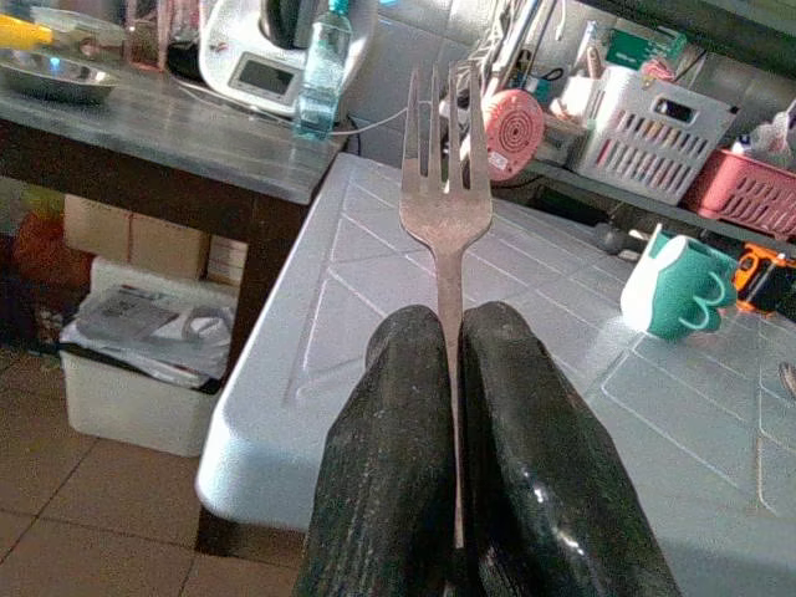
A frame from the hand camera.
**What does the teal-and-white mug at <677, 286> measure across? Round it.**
9cm

